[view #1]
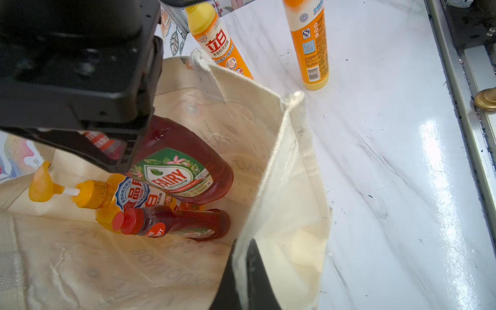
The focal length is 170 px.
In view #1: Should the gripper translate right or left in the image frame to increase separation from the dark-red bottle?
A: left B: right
B: right
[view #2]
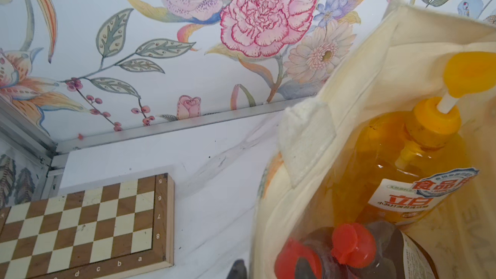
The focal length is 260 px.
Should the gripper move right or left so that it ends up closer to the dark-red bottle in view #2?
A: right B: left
A: right
